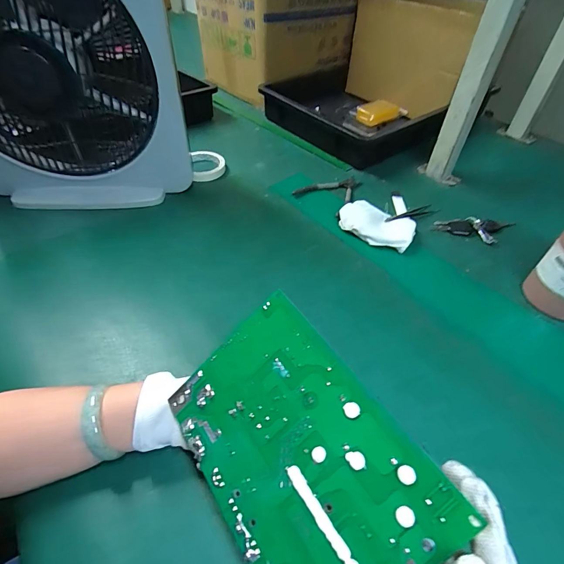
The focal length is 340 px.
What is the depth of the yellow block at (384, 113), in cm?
92.8
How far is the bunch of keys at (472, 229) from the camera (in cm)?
61.5
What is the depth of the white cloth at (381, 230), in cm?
60.2
